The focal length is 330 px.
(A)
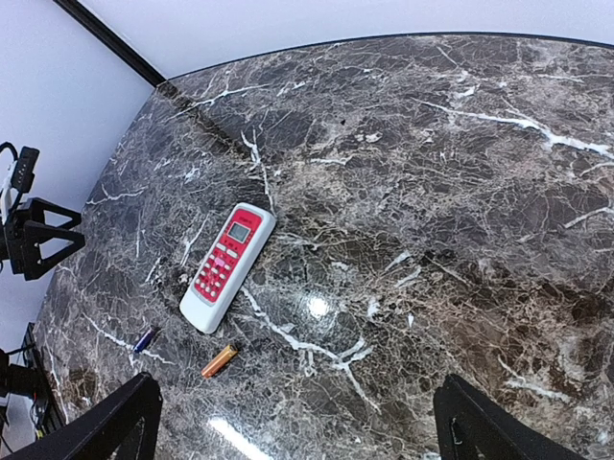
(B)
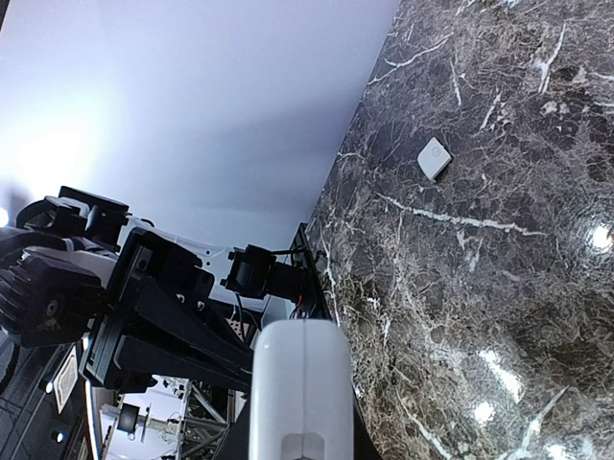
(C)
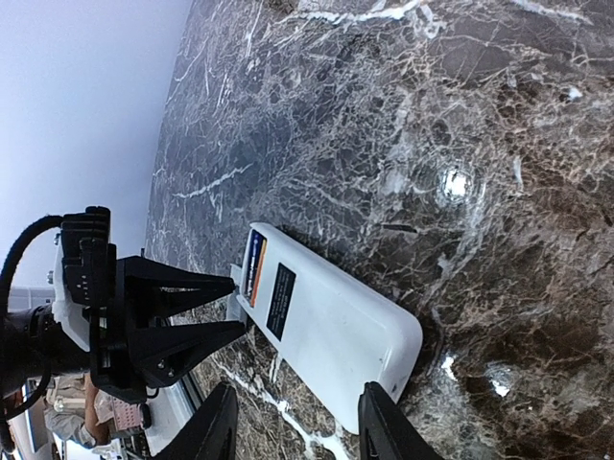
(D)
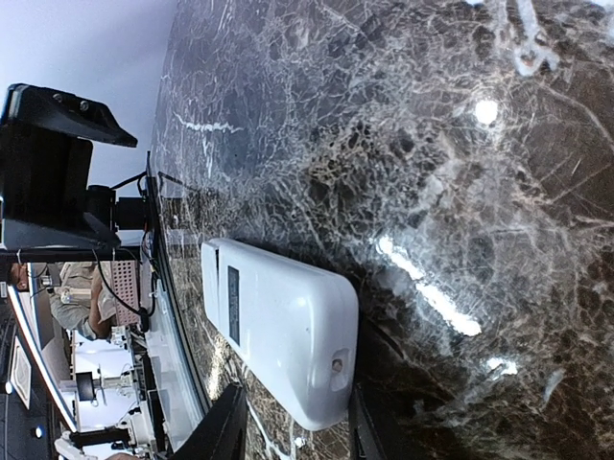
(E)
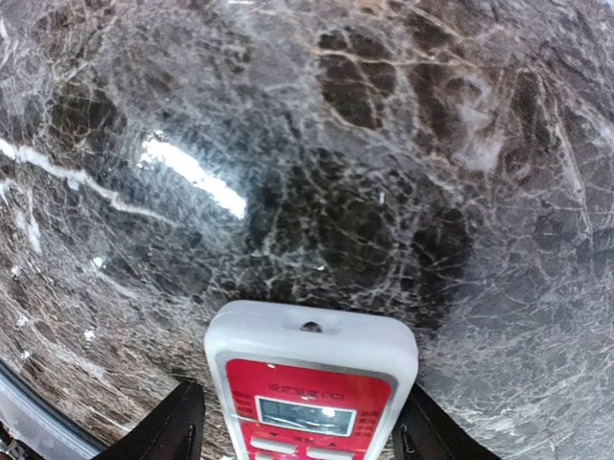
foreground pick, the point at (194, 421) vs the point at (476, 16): point at (476, 16)
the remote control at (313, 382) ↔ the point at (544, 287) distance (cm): 6.4
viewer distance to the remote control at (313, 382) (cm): 7.2
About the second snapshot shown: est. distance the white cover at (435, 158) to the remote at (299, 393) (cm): 32.4
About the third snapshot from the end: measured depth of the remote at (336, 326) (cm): 12.4
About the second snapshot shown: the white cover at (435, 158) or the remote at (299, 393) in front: remote
